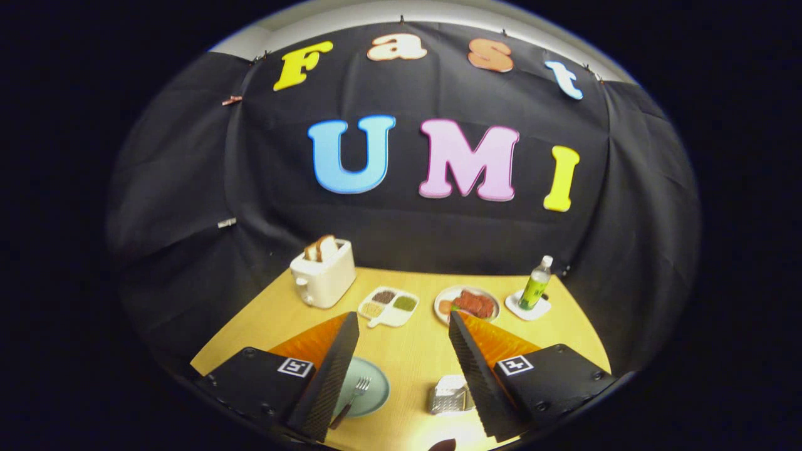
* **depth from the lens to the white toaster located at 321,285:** 532 millimetres
